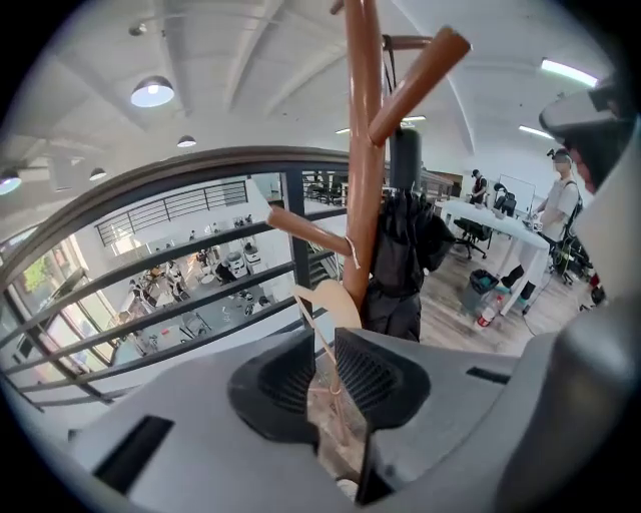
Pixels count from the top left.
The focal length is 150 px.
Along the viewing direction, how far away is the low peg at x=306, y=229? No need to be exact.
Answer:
13 cm
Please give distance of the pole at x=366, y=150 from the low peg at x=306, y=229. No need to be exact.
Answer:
9 cm
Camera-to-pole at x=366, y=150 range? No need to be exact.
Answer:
12 cm
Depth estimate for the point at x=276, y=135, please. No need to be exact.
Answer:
489 cm
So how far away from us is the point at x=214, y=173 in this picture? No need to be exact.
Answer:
30 cm
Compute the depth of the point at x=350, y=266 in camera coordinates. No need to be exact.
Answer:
17 cm
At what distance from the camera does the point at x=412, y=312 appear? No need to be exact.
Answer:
16 cm
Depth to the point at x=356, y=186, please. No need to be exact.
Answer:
13 cm
